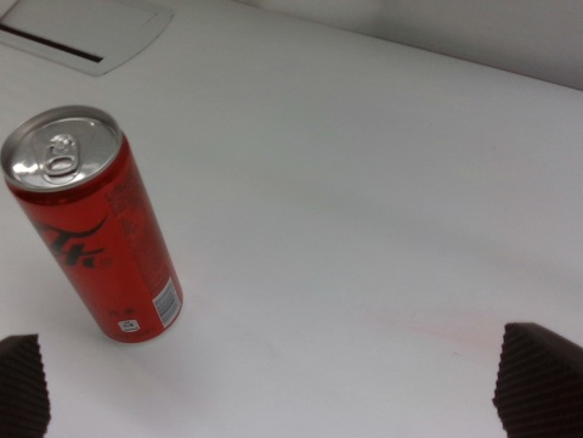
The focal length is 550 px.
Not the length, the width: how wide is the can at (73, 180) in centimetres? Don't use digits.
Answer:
five centimetres
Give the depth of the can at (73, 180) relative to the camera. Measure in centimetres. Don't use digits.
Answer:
twenty-three centimetres
